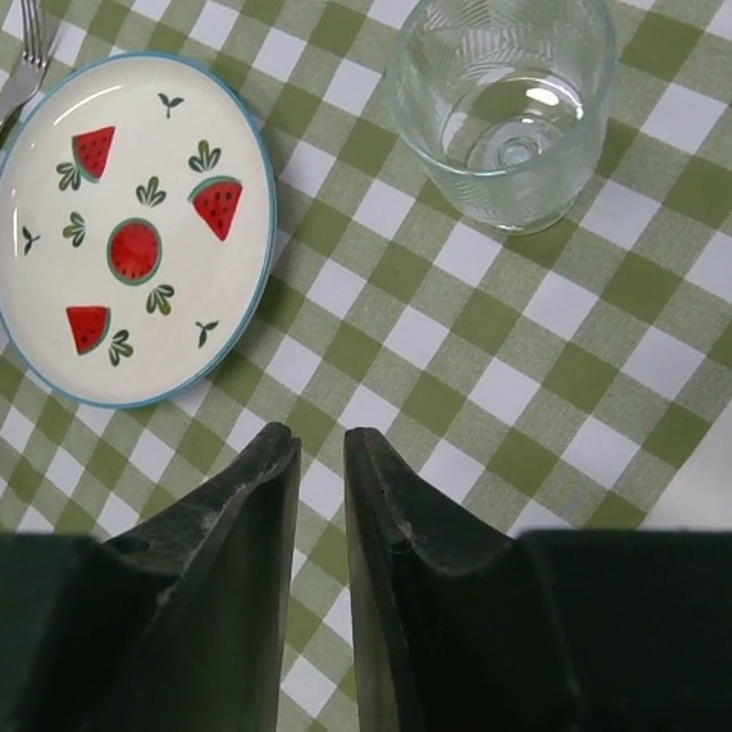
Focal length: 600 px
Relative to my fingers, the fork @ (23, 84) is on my left.
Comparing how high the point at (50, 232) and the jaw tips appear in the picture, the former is higher.
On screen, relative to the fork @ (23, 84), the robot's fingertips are lower.
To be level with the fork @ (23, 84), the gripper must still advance 31.6 cm.
